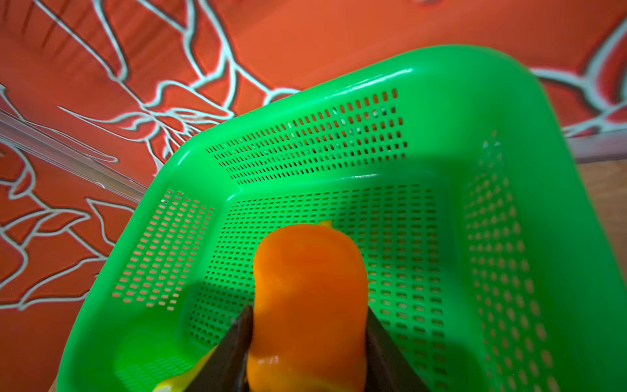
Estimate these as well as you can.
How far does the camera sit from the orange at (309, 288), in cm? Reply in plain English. About 7.8cm.
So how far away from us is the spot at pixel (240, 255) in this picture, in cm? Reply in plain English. Somewhere near 27.6cm.
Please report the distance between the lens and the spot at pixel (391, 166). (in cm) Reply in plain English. It's roughly 21.5cm from the lens.
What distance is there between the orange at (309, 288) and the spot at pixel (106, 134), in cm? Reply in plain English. Around 44.5cm.
